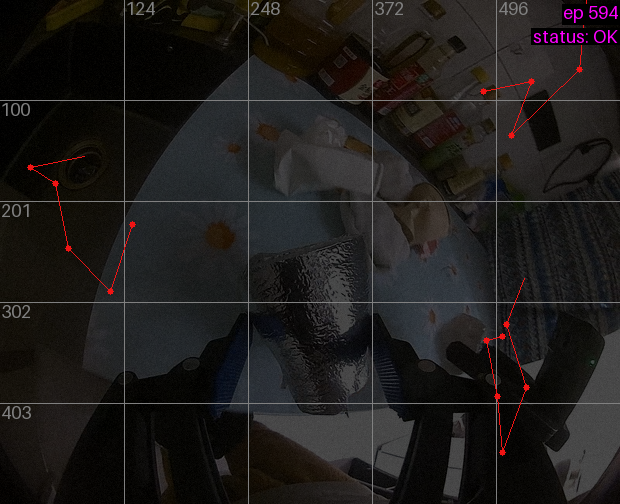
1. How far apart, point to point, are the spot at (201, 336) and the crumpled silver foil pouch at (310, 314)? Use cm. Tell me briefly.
Around 9.3 cm, point to point.
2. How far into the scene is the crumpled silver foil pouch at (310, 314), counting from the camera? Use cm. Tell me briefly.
Around 9.4 cm.
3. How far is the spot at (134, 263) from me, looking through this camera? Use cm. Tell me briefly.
Looks like 12.7 cm.
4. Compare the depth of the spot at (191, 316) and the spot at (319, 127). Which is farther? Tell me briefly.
The spot at (319, 127) is the more distant one.
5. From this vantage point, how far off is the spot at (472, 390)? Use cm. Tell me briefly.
Close to 6.0 cm.
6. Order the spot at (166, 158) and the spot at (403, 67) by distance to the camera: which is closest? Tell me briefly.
Looks like the spot at (166, 158).
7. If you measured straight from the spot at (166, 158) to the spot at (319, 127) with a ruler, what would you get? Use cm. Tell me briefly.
About 14.4 cm apart.
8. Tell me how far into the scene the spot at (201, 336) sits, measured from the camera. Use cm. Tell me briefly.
Around 14.3 cm.
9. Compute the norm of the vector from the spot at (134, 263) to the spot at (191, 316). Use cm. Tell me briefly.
It comes to 5.4 cm.
